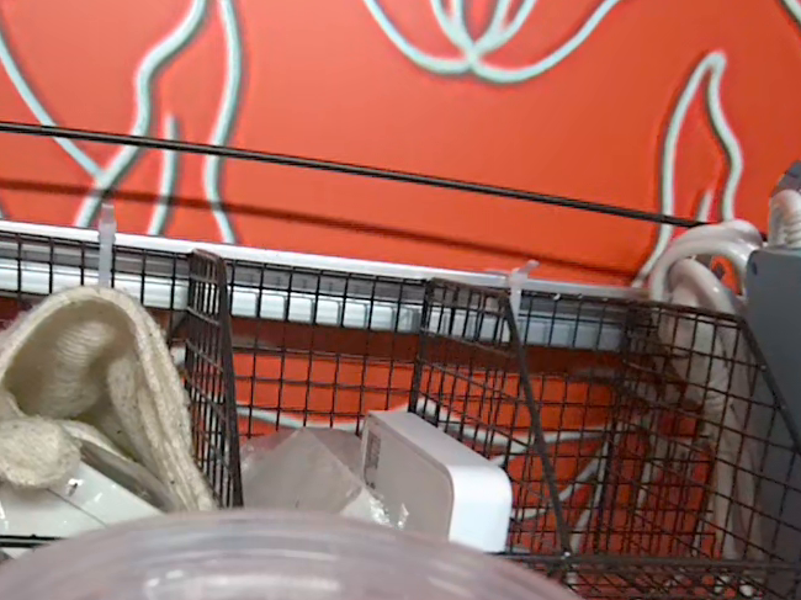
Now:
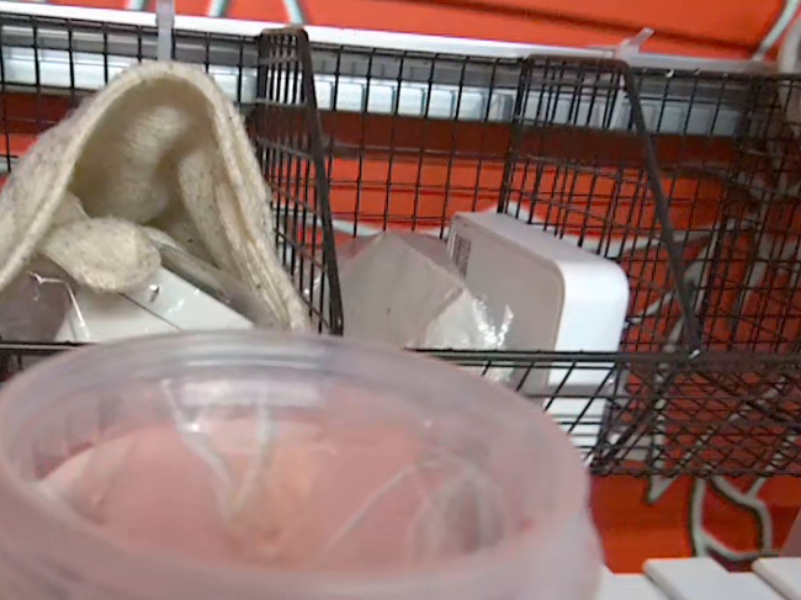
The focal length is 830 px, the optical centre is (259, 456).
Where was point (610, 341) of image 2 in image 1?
[497, 541]
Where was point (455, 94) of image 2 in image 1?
[367, 307]
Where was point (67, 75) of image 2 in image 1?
[14, 280]
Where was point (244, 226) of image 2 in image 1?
[162, 427]
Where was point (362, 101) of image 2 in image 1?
[284, 311]
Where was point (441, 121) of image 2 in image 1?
[356, 330]
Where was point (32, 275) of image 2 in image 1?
out of view
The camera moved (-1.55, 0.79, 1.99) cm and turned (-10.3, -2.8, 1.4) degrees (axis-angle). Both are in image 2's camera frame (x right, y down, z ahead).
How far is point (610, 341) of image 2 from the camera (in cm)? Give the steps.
Match in image 1: (497, 541)
Lens distortion: small
With the camera's turn undone = (497, 541) rotated by (10.3, 2.8, -1.4) degrees = (541, 385)
Parallax in x = 541 - 610 = -69 px
Pixels from centre = 541 - 259 = 282 px
Depth = (focal length × move right - pixels from centre × move ahead) / parallax = (830 × (-1.55) - 282 × 1.99) / (-69) = (-1286.5 - 561.18) / (-69) = -1847.68 / (-69) = 26.8 cm
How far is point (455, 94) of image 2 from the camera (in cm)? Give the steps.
Match in image 1: (367, 307)
Lens distortion: small, but non-square pixels can throw off triangulation
Estimated depth ≈ 34.4 cm
